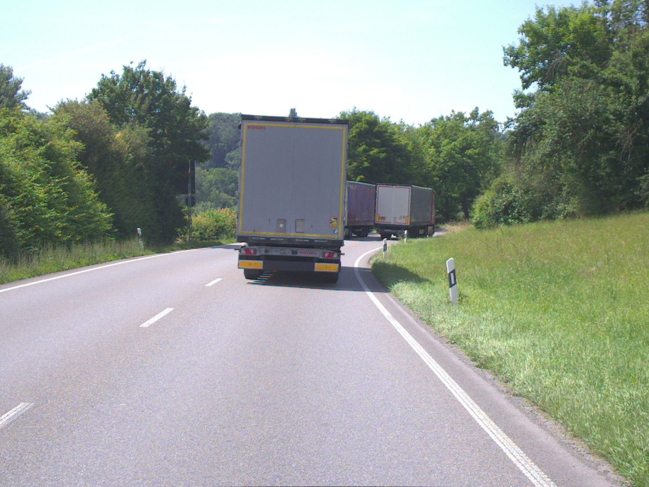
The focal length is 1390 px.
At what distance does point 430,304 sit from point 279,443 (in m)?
14.7

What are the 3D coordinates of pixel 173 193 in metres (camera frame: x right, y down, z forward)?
(-7.36, -2.40, 67.85)

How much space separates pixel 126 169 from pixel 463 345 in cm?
4145

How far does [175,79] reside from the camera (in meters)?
66.8

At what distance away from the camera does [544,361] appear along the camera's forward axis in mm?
13482

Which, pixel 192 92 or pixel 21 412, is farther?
pixel 192 92

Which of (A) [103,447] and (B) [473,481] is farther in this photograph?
(A) [103,447]

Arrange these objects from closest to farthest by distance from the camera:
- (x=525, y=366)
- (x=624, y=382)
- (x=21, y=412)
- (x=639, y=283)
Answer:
(x=21, y=412) → (x=624, y=382) → (x=525, y=366) → (x=639, y=283)

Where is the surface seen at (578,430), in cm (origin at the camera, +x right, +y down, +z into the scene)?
(183, 134, 1005)

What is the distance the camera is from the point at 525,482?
327 inches

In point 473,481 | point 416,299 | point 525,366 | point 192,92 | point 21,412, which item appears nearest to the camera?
point 473,481

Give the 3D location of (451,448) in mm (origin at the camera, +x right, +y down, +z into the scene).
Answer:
(869, 1390, 9499)

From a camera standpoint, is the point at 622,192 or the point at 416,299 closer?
the point at 416,299

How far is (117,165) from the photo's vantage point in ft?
186

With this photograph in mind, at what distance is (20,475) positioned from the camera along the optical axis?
326 inches

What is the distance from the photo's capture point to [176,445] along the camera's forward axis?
9516 millimetres

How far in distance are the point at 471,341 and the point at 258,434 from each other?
7738mm

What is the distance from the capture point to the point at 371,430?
33.8 ft

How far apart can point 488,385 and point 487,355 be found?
210cm

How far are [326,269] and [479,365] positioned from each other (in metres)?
16.5

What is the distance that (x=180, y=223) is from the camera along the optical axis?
68.4 metres

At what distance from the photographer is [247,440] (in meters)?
9.73

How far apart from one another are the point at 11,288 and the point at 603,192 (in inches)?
2224
